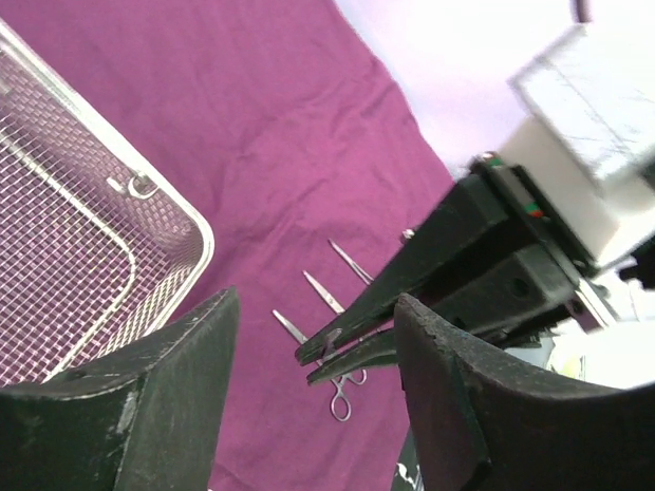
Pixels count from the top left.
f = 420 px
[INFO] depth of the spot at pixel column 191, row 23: 40.7 centimetres
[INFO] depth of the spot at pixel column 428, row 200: 65.6 centimetres
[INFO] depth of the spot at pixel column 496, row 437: 6.2 centimetres
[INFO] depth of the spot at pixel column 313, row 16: 55.8 centimetres
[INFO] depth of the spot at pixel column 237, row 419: 34.1 centimetres
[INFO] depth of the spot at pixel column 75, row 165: 28.5 centimetres
